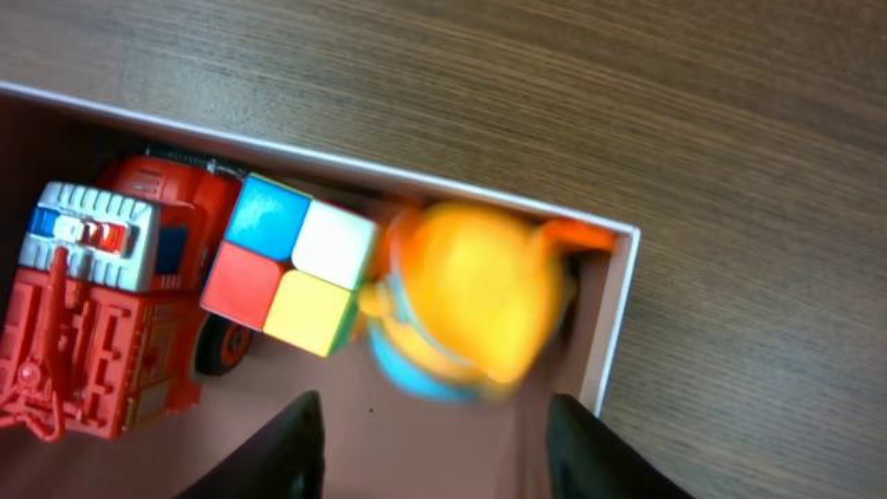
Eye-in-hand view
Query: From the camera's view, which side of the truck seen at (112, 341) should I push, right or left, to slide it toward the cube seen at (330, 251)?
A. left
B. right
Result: A.
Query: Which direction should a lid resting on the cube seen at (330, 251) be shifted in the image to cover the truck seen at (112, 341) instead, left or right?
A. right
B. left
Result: B.
